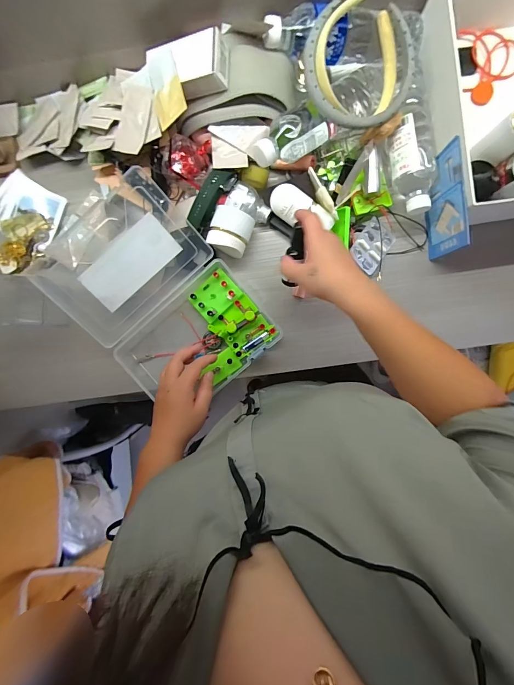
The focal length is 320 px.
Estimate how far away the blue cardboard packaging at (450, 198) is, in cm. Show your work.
Endpoints: (446, 145), (454, 252)
Actual span: about 15.4 cm
Span in pixels = sqrt((454 - 446)^2 + (252 - 145)^2) = 107 px
Depth = focal length * actual span / span in pixels = 320 * 15.4 / 107 = 46.1 cm
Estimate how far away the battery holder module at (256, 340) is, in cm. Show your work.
Endpoints: (244, 354), (274, 326)
Actual span: about 6.5 cm
Span in pixels = sqrt((274 - 244)^2 + (354 - 326)^2) = 41 px
Depth = focal length * actual span / span in pixels = 320 * 6.5 / 41 = 50.7 cm
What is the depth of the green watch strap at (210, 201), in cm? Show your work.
Endpoints: (234, 170), (197, 232)
Actual span: about 10.6 cm
Span in pixels = sqrt((234 - 197)^2 + (232 - 170)^2) = 72 px
Depth = focal length * actual span / span in pixels = 320 * 10.6 / 72 = 47.1 cm
